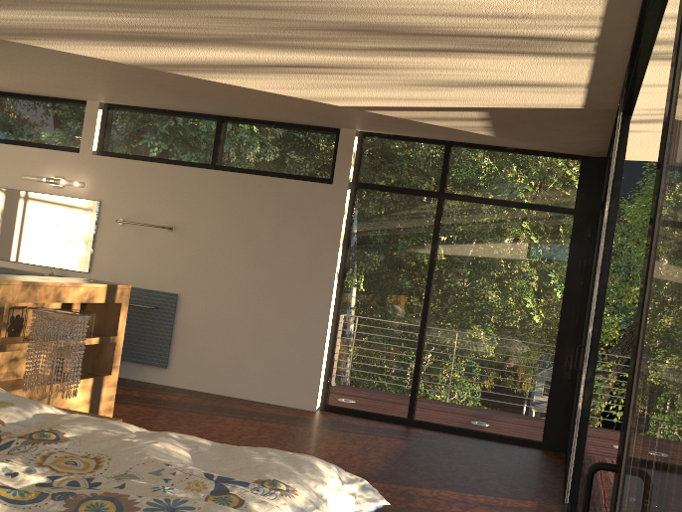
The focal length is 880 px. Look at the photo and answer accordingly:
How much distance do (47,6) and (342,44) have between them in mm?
1259

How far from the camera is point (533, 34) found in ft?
12.8

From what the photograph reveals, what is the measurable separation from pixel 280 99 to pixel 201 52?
1263 mm

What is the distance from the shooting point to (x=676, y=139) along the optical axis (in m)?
1.26

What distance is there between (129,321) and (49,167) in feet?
5.44

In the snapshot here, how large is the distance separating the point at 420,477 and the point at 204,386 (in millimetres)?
2896

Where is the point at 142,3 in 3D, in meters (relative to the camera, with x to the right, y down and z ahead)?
(-0.78, -0.99, 3.54)

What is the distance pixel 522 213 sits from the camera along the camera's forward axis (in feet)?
24.2

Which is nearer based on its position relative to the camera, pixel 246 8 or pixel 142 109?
pixel 246 8

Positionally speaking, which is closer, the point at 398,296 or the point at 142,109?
the point at 398,296

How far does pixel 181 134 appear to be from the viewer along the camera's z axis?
820 centimetres

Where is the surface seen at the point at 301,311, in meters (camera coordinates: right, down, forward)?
(-0.34, 0.49, 7.72)

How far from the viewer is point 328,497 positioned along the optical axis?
2810 millimetres

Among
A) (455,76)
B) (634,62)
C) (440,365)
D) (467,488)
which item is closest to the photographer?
(634,62)

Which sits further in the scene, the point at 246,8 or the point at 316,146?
the point at 316,146

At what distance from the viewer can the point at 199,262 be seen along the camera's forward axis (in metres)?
7.99

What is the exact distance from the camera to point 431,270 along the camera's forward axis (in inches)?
297

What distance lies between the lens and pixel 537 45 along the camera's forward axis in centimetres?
405

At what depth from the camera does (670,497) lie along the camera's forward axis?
0.81m

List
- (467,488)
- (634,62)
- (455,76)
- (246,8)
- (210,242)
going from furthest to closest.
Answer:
(210,242)
(467,488)
(455,76)
(634,62)
(246,8)

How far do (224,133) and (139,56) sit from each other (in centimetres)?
381

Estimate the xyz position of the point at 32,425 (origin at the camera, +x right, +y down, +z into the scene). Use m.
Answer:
(-1.04, 0.57, 3.05)

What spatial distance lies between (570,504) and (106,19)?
12.5 ft
